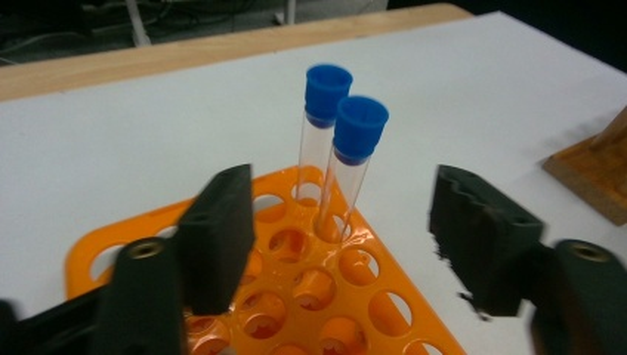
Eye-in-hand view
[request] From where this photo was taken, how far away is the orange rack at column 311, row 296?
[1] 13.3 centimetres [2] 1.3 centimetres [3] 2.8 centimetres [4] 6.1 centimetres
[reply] [1]
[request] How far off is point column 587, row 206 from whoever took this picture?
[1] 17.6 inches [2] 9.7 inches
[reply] [2]
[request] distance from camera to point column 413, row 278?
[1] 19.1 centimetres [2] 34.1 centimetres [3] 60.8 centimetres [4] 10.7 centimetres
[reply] [1]
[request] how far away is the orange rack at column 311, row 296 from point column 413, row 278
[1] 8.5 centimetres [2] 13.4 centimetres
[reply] [1]
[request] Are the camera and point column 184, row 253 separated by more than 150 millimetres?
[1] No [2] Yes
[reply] [1]
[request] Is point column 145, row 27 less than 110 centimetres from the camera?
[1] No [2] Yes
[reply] [1]
